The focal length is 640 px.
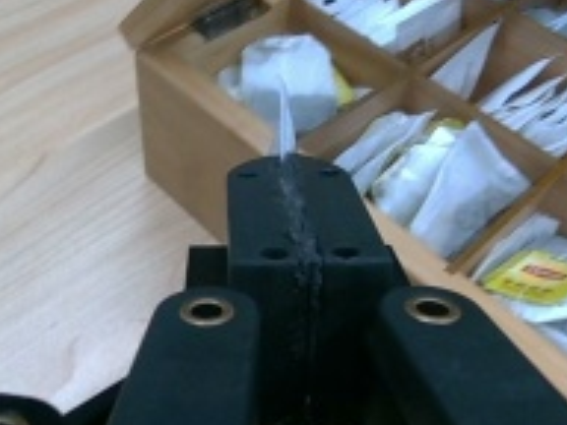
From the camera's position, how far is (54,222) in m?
0.289

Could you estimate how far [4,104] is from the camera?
0.334 m

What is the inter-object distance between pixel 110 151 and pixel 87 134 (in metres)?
0.018

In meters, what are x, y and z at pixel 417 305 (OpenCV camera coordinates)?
(0.017, 0.012, 0.081)

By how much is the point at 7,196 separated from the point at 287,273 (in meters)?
0.248

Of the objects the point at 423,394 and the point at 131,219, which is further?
the point at 131,219

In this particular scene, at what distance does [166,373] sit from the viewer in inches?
2.61

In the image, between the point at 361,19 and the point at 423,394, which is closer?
the point at 423,394

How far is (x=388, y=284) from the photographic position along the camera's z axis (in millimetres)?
89

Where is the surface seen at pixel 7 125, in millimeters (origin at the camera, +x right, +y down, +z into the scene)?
(-143, -45, 324)

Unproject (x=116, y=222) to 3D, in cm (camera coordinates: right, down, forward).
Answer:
(-7.7, 0.5, 29.2)

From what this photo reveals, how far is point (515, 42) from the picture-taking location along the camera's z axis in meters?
0.302

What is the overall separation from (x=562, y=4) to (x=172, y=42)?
21.3 cm

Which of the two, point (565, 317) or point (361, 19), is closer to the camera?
point (565, 317)

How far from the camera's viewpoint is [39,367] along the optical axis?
244 millimetres

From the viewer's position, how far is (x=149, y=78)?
0.853 ft

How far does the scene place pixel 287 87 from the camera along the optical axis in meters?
0.271

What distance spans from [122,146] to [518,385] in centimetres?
28.3

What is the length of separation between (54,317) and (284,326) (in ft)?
0.649

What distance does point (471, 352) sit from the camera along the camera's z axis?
71mm

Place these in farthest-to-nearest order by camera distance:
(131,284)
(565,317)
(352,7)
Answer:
1. (352,7)
2. (131,284)
3. (565,317)

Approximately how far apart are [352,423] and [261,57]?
0.690 feet

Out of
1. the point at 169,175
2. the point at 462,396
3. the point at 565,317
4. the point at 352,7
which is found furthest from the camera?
the point at 352,7
